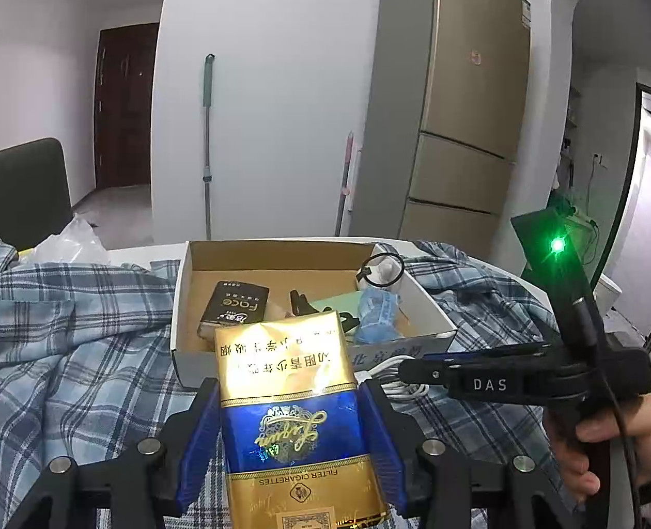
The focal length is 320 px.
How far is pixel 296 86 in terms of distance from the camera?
48.56 inches

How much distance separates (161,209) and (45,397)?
1.281 metres

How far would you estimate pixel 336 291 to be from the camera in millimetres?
371

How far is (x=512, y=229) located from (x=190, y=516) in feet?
5.732

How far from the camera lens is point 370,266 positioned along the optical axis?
38.2 centimetres

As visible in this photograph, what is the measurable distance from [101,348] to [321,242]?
0.274 metres

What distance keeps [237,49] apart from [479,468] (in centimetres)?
145.3

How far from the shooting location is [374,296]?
30.5 cm

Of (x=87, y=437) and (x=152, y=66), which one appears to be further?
(x=152, y=66)

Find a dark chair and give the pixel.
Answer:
(15, 187)

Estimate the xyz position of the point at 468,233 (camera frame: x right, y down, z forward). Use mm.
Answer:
(608, -142, 1249)

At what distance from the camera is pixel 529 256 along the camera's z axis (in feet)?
0.472

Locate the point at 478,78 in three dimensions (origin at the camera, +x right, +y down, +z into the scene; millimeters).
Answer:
(578, -701, 934)

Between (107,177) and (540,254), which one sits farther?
(107,177)

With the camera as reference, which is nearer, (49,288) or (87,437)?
(87,437)

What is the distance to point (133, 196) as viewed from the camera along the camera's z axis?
309.1cm

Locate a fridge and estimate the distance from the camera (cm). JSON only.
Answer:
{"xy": [462, 110], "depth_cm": 98.1}

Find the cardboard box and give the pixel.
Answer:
[188, 285]

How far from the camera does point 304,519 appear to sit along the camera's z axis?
81 millimetres

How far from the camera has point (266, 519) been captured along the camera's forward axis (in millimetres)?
80
